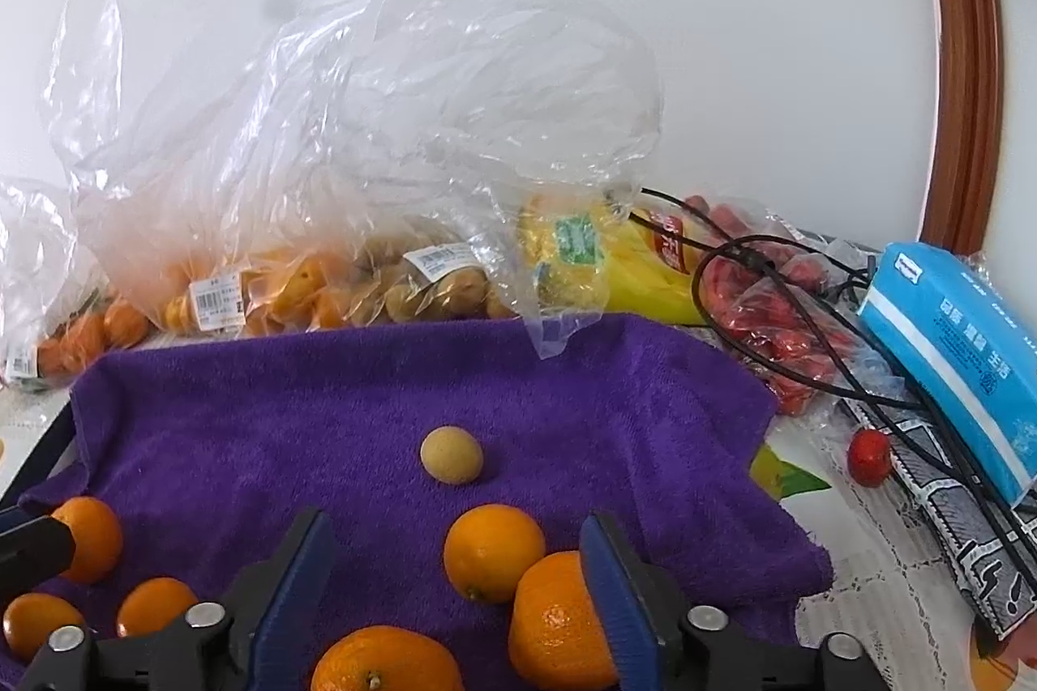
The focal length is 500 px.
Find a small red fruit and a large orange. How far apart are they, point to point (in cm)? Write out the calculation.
Small red fruit: pixel (867, 452), depth ≈ 17.1 cm
Large orange: pixel (494, 543), depth ≈ 15.1 cm
Gap in the image plane ≈ 17.9 cm
Depth gap = 17.1 - 15.1 = 2.0 cm
Total distance = sqrt(gap in the image plane^2 + depth gap^2) = sqrt(17.9^2 + 2.0^2) = 18.0 cm
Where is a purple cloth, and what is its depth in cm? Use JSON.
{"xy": [205, 445], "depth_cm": 23.8}
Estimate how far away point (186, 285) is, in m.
0.320
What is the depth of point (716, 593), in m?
0.121
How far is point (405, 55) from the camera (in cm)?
18.8
